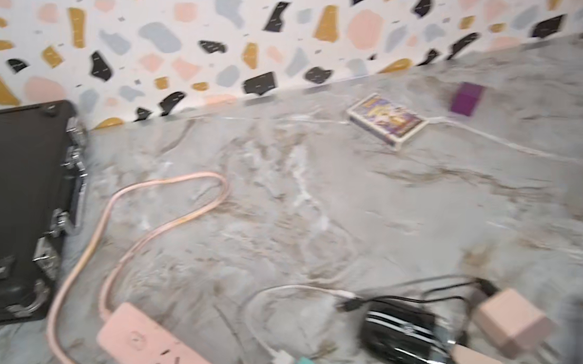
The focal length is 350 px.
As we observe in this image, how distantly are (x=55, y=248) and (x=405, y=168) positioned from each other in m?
0.434

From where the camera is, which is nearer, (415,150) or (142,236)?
(142,236)

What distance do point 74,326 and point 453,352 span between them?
13.87 inches

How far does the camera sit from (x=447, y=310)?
36.9cm

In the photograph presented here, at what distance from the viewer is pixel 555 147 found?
53.4cm

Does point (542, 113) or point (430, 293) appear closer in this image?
point (430, 293)

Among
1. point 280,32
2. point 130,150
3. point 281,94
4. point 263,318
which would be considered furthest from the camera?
point 281,94

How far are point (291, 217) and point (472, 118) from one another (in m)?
0.310

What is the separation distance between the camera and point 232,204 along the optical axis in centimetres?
43.6

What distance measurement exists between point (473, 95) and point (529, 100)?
0.345 ft

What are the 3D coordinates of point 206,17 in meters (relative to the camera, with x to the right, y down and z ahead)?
(-0.122, -0.212, 0.499)

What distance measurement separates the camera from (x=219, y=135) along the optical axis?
0.516 metres

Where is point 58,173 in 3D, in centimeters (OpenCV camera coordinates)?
(-27.7, -1.1, 38.1)

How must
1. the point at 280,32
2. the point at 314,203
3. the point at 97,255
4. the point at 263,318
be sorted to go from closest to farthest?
the point at 263,318, the point at 97,255, the point at 314,203, the point at 280,32

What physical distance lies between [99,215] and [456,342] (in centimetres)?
40.5

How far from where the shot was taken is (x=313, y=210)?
0.437 m

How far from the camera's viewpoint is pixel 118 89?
0.513 m

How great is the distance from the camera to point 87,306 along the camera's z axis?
33.1 centimetres

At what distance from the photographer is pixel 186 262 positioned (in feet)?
1.236

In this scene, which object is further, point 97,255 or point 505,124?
point 505,124

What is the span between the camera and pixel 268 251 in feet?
1.294

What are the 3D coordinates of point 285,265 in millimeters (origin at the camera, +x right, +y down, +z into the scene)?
(-9, 86, 385)

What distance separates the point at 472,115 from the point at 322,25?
24.5cm
